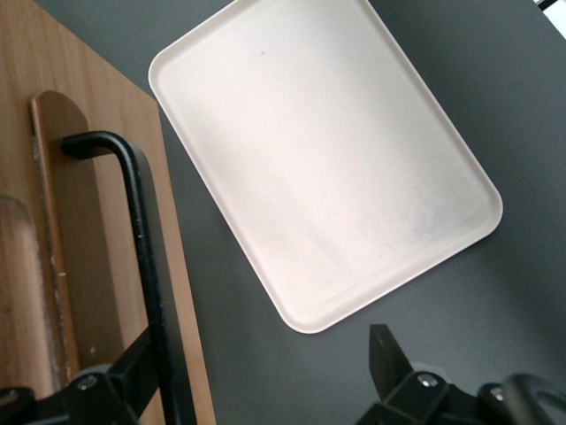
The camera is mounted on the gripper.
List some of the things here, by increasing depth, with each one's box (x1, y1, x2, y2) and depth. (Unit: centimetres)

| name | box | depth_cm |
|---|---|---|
| wooden box with handle | [0, 0, 215, 424] | 13.2 |
| white plastic tray | [149, 0, 502, 333] | 38.9 |

